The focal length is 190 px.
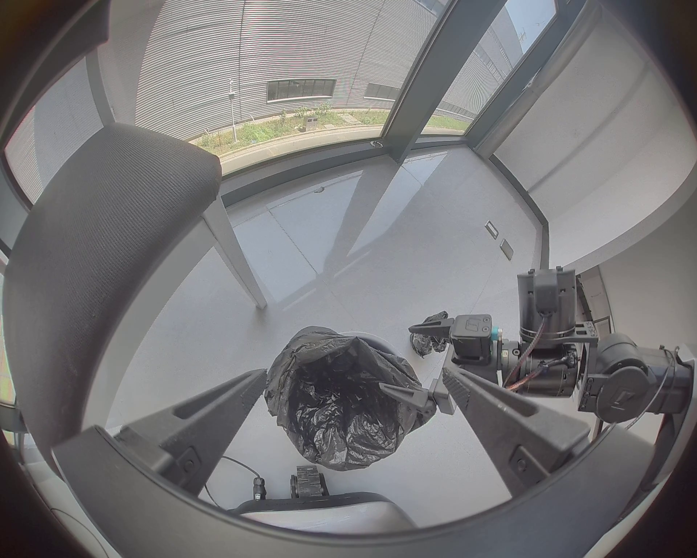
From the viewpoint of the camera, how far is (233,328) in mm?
462

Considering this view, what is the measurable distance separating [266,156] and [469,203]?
3.939 ft

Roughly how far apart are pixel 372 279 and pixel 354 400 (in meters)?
0.405

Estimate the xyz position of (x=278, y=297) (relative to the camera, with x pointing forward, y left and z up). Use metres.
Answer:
(0.531, 0.204, -0.053)

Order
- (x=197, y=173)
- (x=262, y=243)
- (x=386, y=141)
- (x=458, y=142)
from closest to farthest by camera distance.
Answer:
(x=197, y=173), (x=262, y=243), (x=386, y=141), (x=458, y=142)

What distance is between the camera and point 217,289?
1.586 ft

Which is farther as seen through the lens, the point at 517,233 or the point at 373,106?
the point at 517,233

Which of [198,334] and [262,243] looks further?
[262,243]

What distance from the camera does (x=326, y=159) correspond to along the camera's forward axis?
720mm

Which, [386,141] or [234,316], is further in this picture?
[386,141]

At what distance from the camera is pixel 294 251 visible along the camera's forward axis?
0.598 m

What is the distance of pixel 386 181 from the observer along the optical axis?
863 mm

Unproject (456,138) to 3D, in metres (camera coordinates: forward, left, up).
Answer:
(1.416, -1.054, 1.387)

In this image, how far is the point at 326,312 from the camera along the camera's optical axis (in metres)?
0.557

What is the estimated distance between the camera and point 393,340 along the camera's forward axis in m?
0.581

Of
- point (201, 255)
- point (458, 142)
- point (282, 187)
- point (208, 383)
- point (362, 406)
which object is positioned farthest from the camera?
point (458, 142)

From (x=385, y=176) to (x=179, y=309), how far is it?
1017mm

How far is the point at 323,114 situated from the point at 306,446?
3.277 ft

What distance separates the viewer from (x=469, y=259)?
0.834m

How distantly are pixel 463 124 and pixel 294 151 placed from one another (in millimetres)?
1848

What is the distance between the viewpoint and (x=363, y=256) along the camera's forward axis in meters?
0.663

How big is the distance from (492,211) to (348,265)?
1.265 meters

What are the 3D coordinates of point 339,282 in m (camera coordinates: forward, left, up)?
(0.603, 0.029, -0.009)
